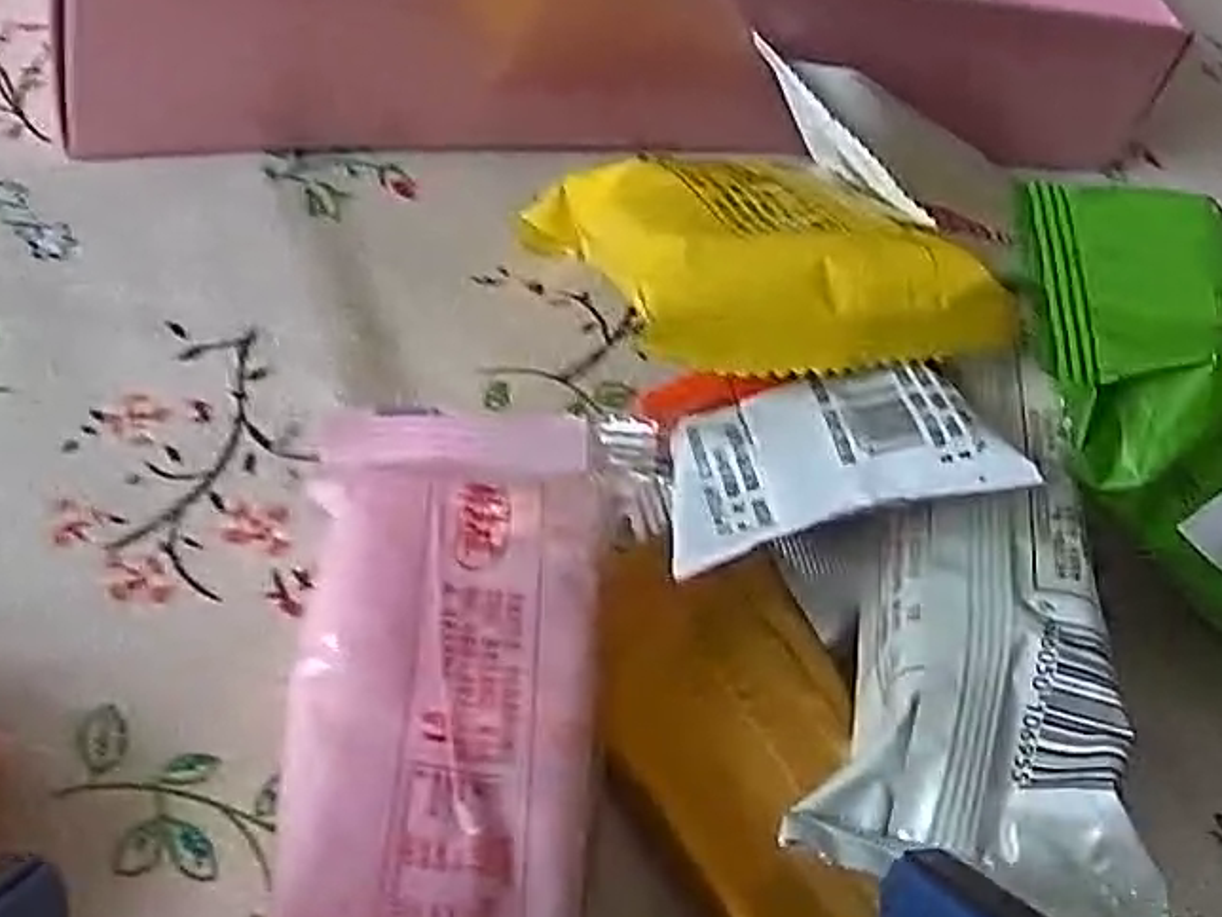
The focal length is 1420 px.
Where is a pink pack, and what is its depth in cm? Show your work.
Location: (446, 661)
Edge pixels: (281, 784), (592, 794)
Size in the image = sqrt((592 - 281)**2 + (794 - 784)**2) = 311 px
Physical size ~ 3.7 cm
Depth = focal length * physical size / size in the image = 1420 * 3.7 / 311 = 16.9 cm
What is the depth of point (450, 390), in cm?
23.3
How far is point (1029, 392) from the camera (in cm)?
19.9
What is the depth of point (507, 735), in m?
0.166
